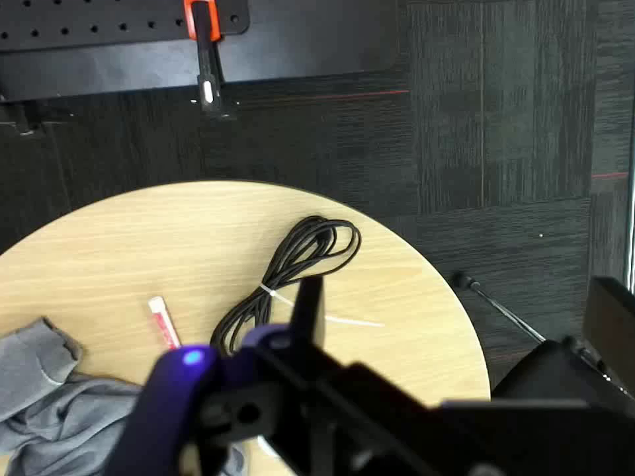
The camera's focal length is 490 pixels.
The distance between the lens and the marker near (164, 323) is 29.2 inches.
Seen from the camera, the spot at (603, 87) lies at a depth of 60.7 inches.
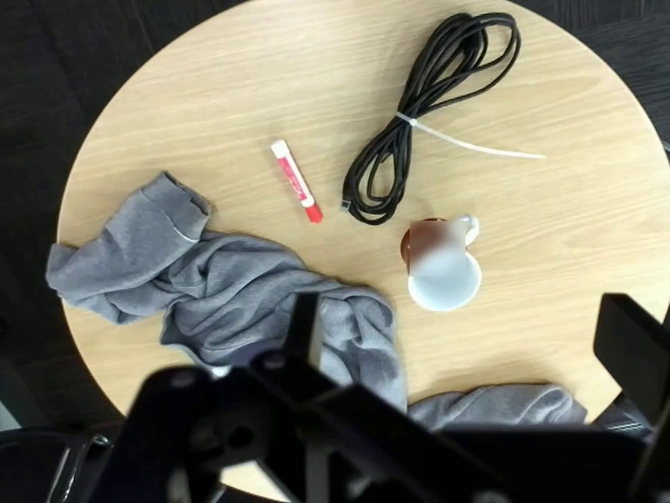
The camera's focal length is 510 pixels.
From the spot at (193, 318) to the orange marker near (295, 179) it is 9.2 inches.
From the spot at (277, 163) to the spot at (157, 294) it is 9.3 inches.
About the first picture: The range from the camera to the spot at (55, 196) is 56.0 inches.
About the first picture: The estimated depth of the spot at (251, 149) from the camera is 57.8 inches.
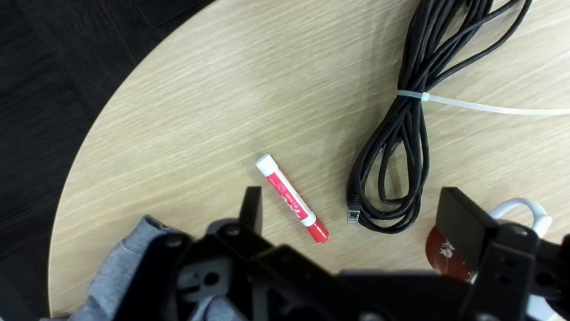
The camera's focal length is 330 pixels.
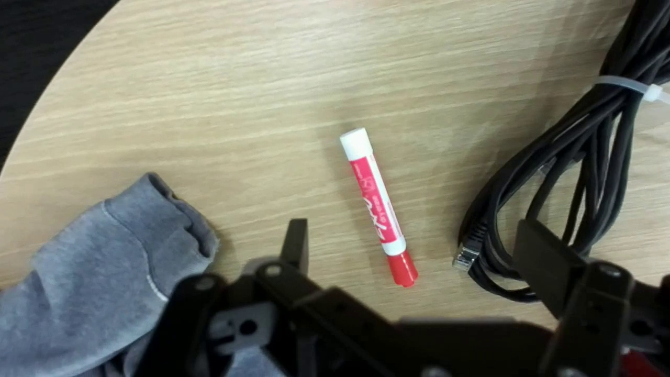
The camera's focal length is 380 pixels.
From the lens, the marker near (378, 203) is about 10.4 inches away.
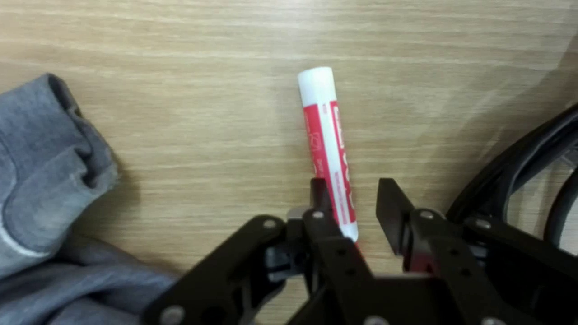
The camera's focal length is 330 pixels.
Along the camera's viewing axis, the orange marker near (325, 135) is 6.7 inches out.
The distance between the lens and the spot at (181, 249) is 7.4 inches.
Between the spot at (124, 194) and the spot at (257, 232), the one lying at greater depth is the spot at (124, 194).
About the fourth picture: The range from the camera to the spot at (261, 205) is 11.2 inches.
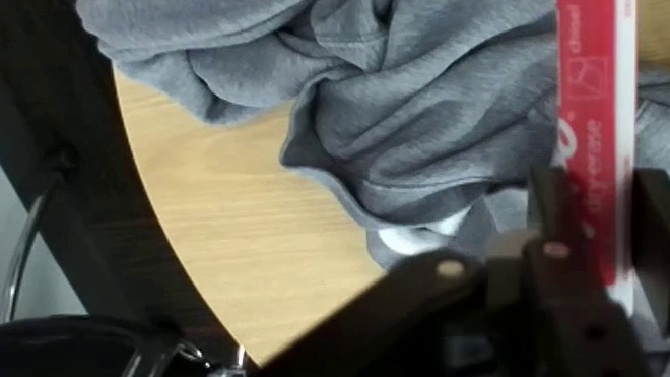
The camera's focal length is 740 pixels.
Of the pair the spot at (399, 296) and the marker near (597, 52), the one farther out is the marker near (597, 52).
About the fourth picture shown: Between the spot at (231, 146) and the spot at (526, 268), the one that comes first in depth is the spot at (526, 268).
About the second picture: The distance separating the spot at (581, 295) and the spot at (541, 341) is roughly 3.9 inches.
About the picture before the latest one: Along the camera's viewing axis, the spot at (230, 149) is 7.3 inches out.
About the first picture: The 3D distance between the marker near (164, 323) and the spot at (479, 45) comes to 49.6 inches.
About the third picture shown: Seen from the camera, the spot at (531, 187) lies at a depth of 14.6 inches.
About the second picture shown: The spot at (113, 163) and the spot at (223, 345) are 10.7 inches apart.
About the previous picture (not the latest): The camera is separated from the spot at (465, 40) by 7.0 inches.
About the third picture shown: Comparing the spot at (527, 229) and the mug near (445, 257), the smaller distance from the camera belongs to the spot at (527, 229).
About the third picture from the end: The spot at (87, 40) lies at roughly 10.2 inches from the camera.
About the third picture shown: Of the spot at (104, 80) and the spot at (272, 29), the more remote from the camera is the spot at (104, 80).
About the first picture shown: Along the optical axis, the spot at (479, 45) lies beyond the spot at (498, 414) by 54.3 inches.
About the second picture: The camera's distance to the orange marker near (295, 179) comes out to 26.0 inches.
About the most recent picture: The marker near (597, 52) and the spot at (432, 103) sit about 11.4 inches from each other.
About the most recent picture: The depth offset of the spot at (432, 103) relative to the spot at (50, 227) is -48.5 inches.
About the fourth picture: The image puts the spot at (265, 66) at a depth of 10.2 inches.
